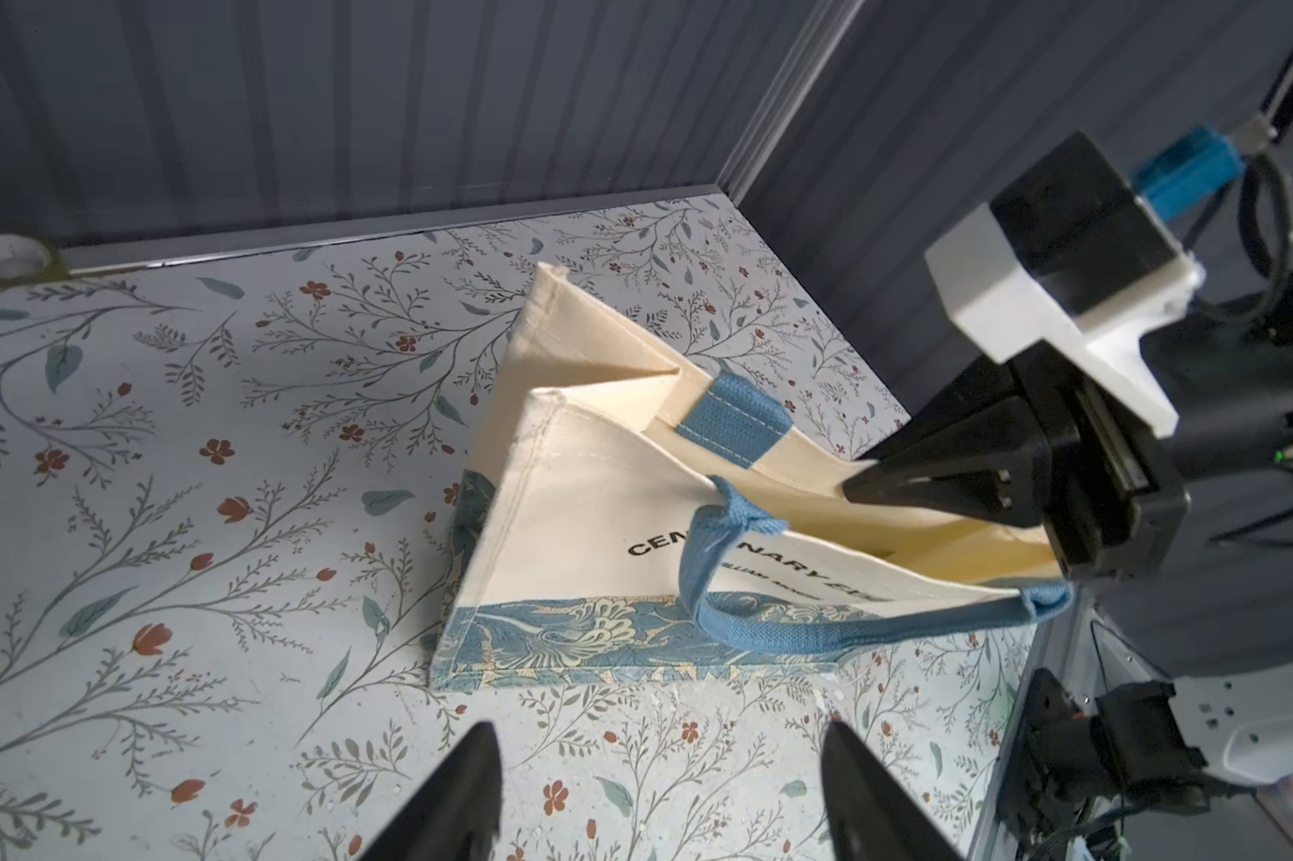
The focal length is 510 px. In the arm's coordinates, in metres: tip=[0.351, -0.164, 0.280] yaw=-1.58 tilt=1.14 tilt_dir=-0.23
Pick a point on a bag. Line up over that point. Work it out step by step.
Bag: at (665, 544)
Going straight down, the gripper lands at: (453, 814)
Error right in the image ≈ 0.033 m
Error up in the image ≈ 0.074 m
Image right, in the arm's axes = (cos(yaw), sin(yaw)) = (cos(-1.58), sin(-1.58)) = (-0.009, -1.000)
Image up, in the arm's axes = (-sin(yaw), cos(yaw)) = (1.000, -0.009)
Move = error right · image right + error up · image up = 0.033 · (-0.009, -1.000) + 0.074 · (1.000, -0.009) = (0.074, -0.034) m
Target = tip + move = (0.351, -0.164) + (0.074, -0.034) = (0.425, -0.198) m
Length of the move = √(0.074² + (-0.034)²) = 0.081 m
Already lined up (within 0.02 m)? 0.081 ≥ 0.02, so no
